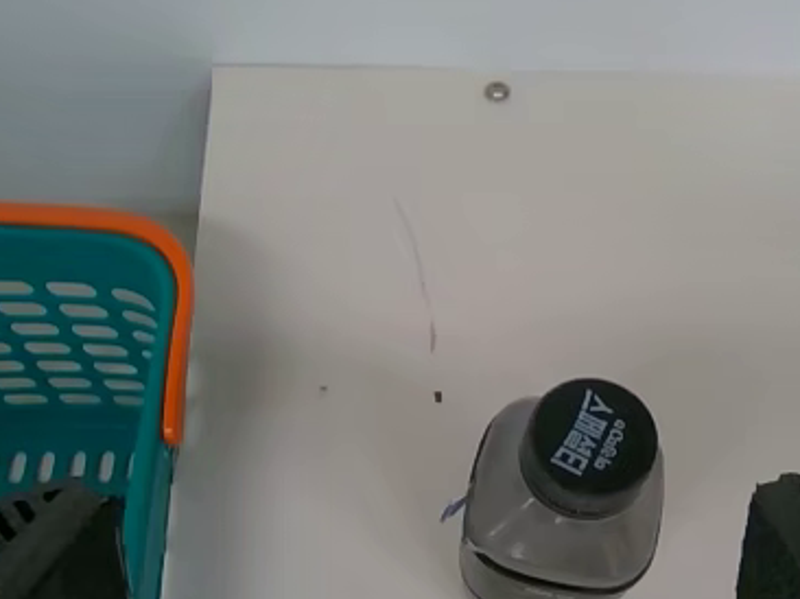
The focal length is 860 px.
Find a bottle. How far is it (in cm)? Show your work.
Location: (562, 514)
Edges: (465, 498), (659, 518)
Size in pixels = sqrt((659 - 465)^2 + (518 - 498)^2) = 195 px
Real size ≈ 6.4 cm
Distance = focal length * real size / size in pixels = 860 * 6.4 / 195 = 28.2 cm
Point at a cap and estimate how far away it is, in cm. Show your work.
Location: (591, 433)
Edges: (557, 510), (619, 385)
Size in pixels = sqrt((619 - 557)^2 + (510 - 385)^2) = 140 px
Real size ≈ 4.2 cm
Distance = focal length * real size / size in pixels = 860 * 4.2 / 140 = 25.8 cm
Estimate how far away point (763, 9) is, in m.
0.494
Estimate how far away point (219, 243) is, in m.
0.461
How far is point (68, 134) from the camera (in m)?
0.552
